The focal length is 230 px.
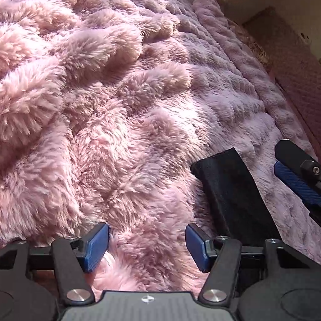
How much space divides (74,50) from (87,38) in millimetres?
24

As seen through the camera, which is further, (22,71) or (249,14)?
(249,14)

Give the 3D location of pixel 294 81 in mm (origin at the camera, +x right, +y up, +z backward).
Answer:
(1113, 665, -1622)

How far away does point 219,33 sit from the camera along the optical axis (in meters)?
0.905

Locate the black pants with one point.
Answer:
(234,195)

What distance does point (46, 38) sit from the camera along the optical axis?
0.189 m

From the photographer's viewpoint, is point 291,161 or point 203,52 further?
point 203,52

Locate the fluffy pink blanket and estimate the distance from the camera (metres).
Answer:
(52, 105), 0.145 metres

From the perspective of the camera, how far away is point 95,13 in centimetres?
25.4

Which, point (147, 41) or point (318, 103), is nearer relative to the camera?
point (147, 41)

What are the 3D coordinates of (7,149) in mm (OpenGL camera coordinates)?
(-88, 7, -114)

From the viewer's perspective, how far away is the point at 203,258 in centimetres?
10.2

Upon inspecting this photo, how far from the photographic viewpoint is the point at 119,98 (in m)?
0.225

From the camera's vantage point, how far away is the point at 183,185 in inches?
8.18

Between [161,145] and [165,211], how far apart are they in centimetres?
6.5

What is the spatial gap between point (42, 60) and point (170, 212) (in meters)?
0.156

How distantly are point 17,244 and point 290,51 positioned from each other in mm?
2156

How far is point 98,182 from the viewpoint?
6.30 inches

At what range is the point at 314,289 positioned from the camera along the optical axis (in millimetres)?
54
